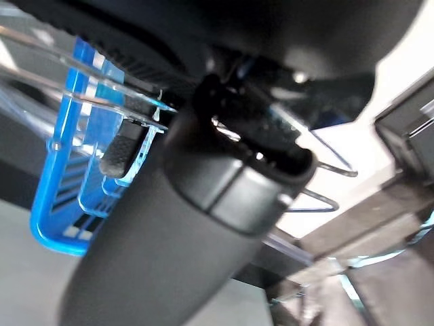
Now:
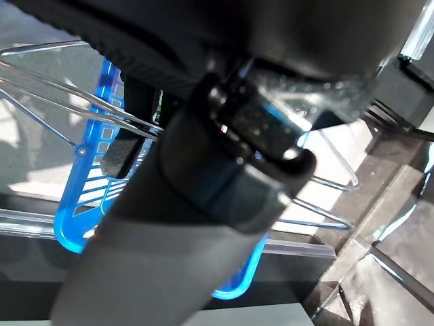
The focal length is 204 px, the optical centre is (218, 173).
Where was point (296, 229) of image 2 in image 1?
[286, 229]
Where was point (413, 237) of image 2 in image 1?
[386, 276]
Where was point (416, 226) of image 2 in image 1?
[393, 268]
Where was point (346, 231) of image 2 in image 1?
[329, 248]
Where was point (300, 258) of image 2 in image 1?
[280, 254]
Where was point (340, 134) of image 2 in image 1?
[365, 162]
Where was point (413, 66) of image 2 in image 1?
out of view
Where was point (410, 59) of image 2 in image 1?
out of view
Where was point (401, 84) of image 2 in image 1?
out of view
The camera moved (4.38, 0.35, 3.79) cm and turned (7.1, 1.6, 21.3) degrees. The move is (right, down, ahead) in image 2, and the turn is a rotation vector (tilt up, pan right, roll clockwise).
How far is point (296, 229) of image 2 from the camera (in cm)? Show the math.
In image 1: (286, 229)
Lens distortion: small
With the camera's turn undone = (286, 229) rotated by (-7.1, -1.6, -21.3) degrees = (303, 227)
Shift in x = 303 - 296 = 7 px, too small to triangulate
Depth ≈ 90.1 cm
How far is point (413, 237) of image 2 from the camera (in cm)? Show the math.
In image 1: (386, 276)
Lens distortion: small
With the camera's turn undone = (386, 276) rotated by (-7.1, -1.6, -21.3) degrees = (416, 235)
Shift in x = 416 - 413 = 3 px, too small to triangulate
Depth ≈ 79.5 cm
